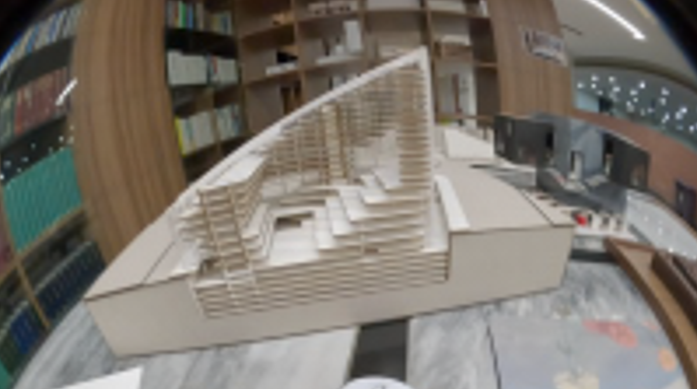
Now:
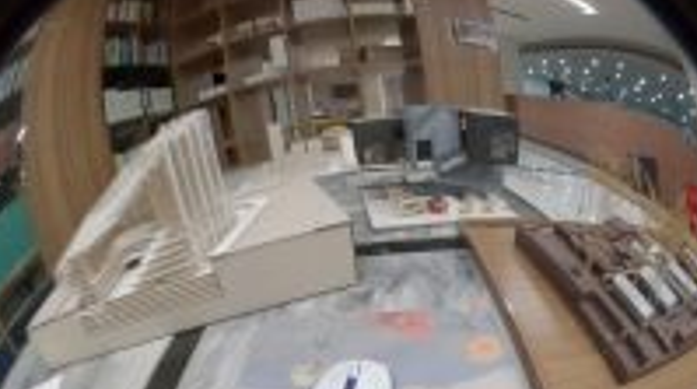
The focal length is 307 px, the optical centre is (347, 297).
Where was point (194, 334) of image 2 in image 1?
[391, 328]
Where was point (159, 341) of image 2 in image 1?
[338, 333]
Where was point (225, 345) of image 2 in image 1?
[453, 345]
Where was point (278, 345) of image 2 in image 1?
[522, 349]
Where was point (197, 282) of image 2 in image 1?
[421, 260]
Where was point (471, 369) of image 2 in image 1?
[665, 376]
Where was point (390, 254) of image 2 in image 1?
hidden
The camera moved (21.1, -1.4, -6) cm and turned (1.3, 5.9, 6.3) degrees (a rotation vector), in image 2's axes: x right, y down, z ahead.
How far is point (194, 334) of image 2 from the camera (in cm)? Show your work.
Same point in image 1: (391, 328)
Lens distortion: too large to triangulate
Estimated depth ≈ 35.1 cm
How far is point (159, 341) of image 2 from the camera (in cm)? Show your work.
Same point in image 1: (338, 333)
Lens distortion: too large to triangulate
Estimated depth ≈ 34.7 cm
